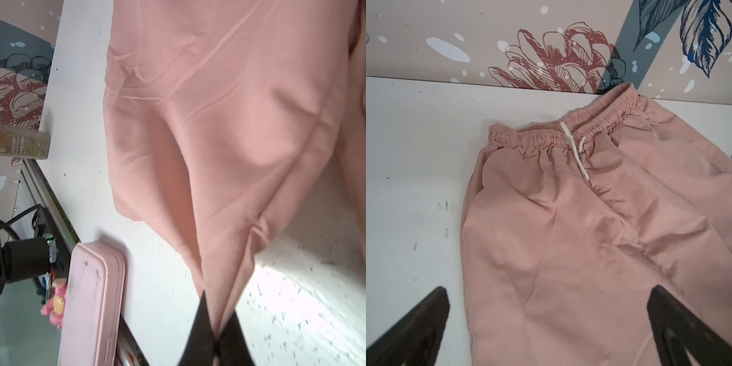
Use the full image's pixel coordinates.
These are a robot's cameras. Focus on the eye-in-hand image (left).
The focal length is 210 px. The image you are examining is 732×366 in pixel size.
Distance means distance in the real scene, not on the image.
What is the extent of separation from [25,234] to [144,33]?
55.4 cm

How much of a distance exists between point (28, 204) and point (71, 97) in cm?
30.1

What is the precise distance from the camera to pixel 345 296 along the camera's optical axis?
0.11m

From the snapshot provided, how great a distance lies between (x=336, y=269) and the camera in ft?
0.37

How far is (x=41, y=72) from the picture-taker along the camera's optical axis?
553 mm

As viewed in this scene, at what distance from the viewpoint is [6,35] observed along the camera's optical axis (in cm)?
49.3

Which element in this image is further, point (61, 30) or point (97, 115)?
point (61, 30)

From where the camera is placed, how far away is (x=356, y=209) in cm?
10.2

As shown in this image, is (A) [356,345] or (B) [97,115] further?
(B) [97,115]

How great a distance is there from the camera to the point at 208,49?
14.7 cm

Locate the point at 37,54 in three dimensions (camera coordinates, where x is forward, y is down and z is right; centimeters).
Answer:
(53.3, -27.9, -33.0)

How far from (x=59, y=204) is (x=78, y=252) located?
0.18 m

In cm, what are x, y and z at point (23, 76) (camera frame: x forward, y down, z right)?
(54.0, -23.2, -36.1)

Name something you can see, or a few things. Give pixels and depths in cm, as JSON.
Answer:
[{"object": "small bottle", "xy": [5, 141], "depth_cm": 43.5}]

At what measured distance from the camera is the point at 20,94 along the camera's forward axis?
55.1 cm

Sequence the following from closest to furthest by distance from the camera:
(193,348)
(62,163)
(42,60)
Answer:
(193,348) → (62,163) → (42,60)

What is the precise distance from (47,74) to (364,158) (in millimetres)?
672

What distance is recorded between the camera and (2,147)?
0.44 m
